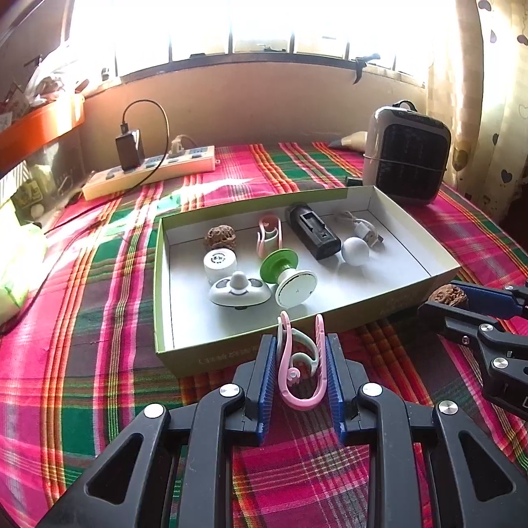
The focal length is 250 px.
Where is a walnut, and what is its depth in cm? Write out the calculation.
Location: (220, 237)
Edge pixels: (204, 237), (235, 238)
Size in pixels = √((235 − 204)² + (238 − 237)²) = 31 px
True size ≈ 2.7 cm
Depth = focal length × true size / size in pixels = 250 × 2.7 / 31 = 21.8 cm
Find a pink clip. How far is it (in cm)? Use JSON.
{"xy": [288, 375], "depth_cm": 10.4}
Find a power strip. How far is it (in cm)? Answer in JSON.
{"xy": [199, 159], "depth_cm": 35.4}
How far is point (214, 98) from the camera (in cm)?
43.9
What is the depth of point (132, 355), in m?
0.151
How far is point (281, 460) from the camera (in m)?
0.117
